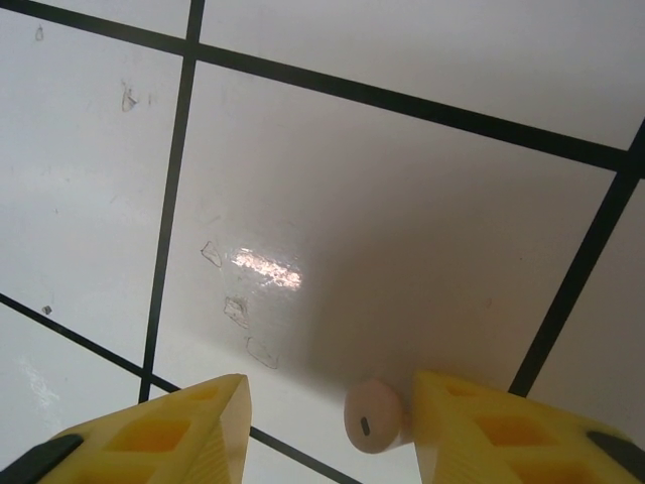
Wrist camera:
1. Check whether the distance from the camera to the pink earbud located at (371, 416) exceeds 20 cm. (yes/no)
No.
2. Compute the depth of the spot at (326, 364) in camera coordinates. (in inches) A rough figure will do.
4 in.
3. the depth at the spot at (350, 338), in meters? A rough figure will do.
0.10 m.
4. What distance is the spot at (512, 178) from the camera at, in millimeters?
80 mm.
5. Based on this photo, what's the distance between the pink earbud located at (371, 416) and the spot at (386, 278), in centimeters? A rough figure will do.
3 cm.
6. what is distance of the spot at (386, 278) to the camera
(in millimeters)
94 mm.
